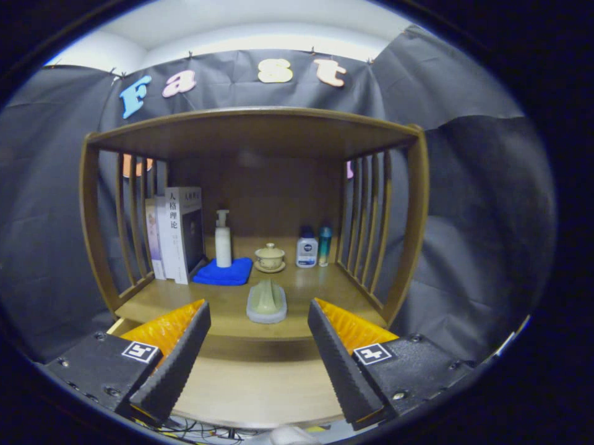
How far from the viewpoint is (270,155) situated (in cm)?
52.4

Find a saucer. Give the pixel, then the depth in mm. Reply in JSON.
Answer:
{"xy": [265, 271], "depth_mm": 536}

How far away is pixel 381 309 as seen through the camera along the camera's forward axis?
342mm

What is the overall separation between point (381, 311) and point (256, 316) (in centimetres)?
24.1

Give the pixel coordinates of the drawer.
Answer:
(260,389)

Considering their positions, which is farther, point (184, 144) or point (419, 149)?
point (184, 144)

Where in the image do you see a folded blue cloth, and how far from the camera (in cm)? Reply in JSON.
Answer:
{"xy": [226, 272], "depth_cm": 49.4}

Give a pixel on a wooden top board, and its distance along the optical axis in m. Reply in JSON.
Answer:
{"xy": [260, 126], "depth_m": 0.274}

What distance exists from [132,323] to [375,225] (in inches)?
21.92

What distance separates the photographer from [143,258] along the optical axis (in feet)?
1.237

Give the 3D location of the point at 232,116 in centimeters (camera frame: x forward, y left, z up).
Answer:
(22.2, 7.8, 16.2)

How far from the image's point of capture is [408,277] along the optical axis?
0.928 ft

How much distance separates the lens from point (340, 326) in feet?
0.360

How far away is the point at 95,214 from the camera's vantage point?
0.216 meters

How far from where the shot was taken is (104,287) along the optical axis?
22.3 cm

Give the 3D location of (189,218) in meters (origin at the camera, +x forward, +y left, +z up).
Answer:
(0.450, 0.264, 0.014)

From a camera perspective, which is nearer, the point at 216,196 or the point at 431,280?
the point at 216,196

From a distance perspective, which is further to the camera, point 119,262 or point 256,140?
point 119,262

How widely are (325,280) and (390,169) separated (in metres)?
0.353

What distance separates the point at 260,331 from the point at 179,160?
562 millimetres

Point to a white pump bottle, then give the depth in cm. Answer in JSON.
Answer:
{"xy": [224, 240], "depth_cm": 53.6}

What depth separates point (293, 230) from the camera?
2.000 ft
